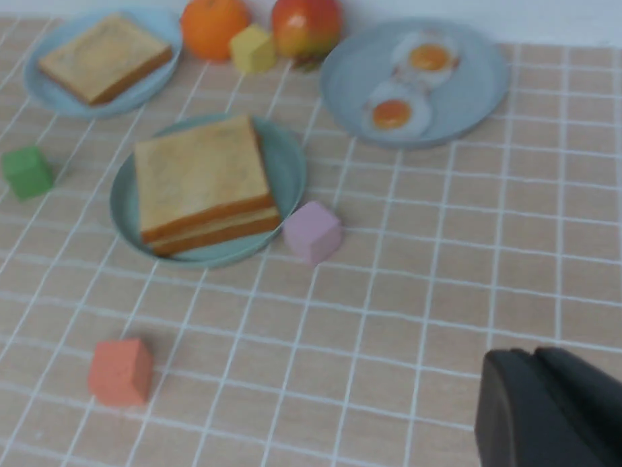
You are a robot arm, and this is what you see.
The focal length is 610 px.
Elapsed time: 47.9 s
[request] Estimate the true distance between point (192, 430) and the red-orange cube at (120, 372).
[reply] My estimate is 0.068 m.
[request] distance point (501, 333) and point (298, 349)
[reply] ~0.155 m
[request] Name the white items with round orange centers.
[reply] They are fried eggs.
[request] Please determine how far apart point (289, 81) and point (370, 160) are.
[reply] Roughly 0.154 m in a straight line.
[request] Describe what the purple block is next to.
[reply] The purple block is next to the plate holding the stacked bread slices.
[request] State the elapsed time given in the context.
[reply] 47.9 s
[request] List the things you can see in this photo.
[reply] There are plates with bread and fried eggs, several colored blocks, an orange fruit, a red and yellow fruit, and a dark gripper on a tiled surface.
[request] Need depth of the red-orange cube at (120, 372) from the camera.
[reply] The depth is 0.447 m.
